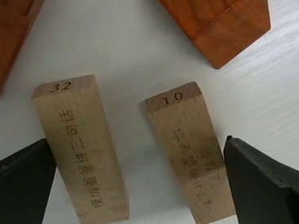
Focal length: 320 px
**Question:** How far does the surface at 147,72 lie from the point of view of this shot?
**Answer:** Approximately 13.8 centimetres.

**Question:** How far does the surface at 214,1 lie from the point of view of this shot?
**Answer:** Approximately 10.3 centimetres.

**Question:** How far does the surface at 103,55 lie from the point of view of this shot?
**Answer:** Approximately 13.3 centimetres.

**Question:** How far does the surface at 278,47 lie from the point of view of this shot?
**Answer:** Approximately 13.8 centimetres.

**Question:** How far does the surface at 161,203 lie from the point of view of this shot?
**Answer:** Approximately 17.6 centimetres.

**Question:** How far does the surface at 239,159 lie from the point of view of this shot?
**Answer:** Approximately 12.6 centimetres.

